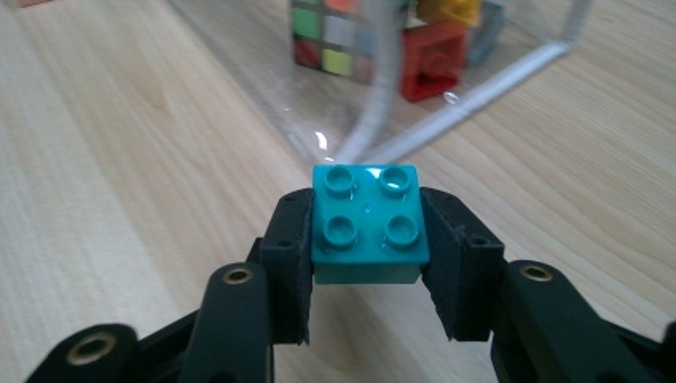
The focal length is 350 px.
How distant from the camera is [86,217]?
0.14m

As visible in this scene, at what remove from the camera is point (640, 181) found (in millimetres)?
171

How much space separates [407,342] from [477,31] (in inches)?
6.97

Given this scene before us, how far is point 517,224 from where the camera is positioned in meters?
0.15

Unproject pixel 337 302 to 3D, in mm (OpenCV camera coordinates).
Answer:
(0, 42, 130)

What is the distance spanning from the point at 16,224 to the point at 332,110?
14.8 cm

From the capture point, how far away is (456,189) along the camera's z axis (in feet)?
0.54

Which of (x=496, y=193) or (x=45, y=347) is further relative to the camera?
(x=496, y=193)

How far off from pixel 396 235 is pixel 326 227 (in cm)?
1.9

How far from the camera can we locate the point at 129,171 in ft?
0.52

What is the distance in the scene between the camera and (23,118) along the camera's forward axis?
173 mm

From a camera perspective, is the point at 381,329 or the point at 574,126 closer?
the point at 381,329

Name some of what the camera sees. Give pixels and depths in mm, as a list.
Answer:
- teal brick (367, 229): 93 mm

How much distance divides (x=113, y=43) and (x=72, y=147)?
83 millimetres

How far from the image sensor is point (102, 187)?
0.502 feet

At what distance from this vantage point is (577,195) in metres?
0.16

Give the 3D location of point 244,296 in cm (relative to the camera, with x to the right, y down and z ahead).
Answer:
(-1.6, 1.8, 6.1)

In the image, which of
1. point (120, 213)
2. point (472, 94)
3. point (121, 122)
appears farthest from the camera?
point (472, 94)
